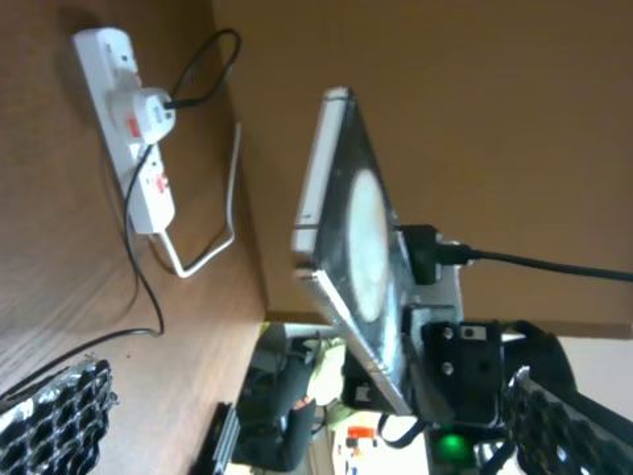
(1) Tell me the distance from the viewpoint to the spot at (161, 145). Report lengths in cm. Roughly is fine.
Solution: about 54 centimeters
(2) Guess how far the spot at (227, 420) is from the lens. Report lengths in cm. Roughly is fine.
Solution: about 68 centimeters
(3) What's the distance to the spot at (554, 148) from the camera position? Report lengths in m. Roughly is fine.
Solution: about 0.73 meters
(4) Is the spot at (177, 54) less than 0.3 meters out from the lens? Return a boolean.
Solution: false
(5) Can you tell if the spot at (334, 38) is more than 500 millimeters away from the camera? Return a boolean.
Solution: true
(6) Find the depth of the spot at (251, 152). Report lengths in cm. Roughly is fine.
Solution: about 85 centimeters
